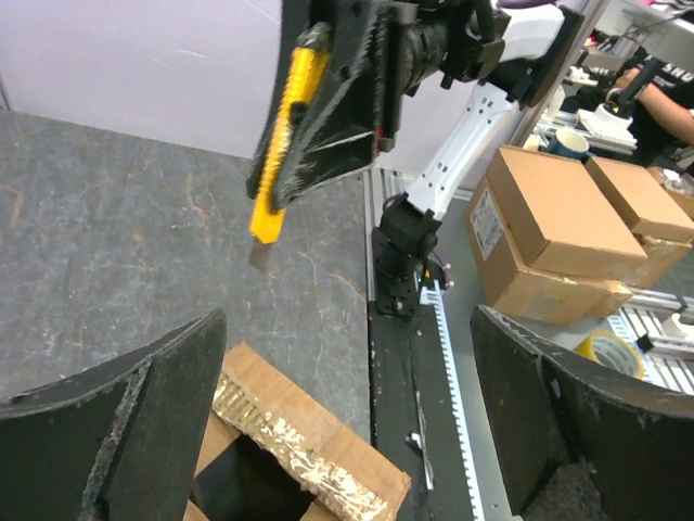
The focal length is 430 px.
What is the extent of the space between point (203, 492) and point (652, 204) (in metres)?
0.847

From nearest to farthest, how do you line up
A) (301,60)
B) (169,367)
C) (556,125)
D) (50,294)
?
1. (169,367)
2. (301,60)
3. (50,294)
4. (556,125)

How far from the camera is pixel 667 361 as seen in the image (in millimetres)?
749

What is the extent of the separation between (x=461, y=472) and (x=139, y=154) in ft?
2.491

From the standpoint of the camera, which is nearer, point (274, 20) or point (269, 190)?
point (269, 190)

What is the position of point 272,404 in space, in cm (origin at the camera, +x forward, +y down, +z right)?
(30.6, 10.2, -5.8)

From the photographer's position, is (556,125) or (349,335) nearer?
(349,335)

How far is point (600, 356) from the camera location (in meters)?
0.670

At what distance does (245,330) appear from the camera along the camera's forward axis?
1.951 ft

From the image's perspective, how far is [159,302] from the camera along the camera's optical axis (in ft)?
1.941

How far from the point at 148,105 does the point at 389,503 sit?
2.736 ft

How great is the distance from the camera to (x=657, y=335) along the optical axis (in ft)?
2.469

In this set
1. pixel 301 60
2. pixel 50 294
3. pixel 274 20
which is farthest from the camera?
pixel 274 20

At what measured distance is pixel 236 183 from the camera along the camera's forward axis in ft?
2.646

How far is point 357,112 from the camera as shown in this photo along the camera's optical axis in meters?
0.262

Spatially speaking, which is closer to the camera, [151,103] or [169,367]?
[169,367]

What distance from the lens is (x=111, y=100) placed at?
2.683 ft

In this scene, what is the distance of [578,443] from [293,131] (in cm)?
20.7

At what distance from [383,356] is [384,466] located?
32.2 cm

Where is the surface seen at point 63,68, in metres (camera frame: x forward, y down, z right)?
(0.776, -0.356, -0.535)

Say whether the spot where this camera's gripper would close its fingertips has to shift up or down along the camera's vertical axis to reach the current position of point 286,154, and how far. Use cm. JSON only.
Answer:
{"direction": "up", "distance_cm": 7.9}

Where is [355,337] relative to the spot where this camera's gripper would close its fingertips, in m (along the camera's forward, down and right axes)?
(0.483, 0.093, 0.004)

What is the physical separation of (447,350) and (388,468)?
377mm

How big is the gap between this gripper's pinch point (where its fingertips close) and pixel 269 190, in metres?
0.118

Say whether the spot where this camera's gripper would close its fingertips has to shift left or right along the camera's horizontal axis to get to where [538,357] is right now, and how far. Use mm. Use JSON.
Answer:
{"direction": "right", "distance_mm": 44}

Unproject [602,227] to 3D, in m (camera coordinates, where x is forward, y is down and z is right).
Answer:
(0.685, -0.056, 0.405)

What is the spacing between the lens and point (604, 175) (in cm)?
80.7
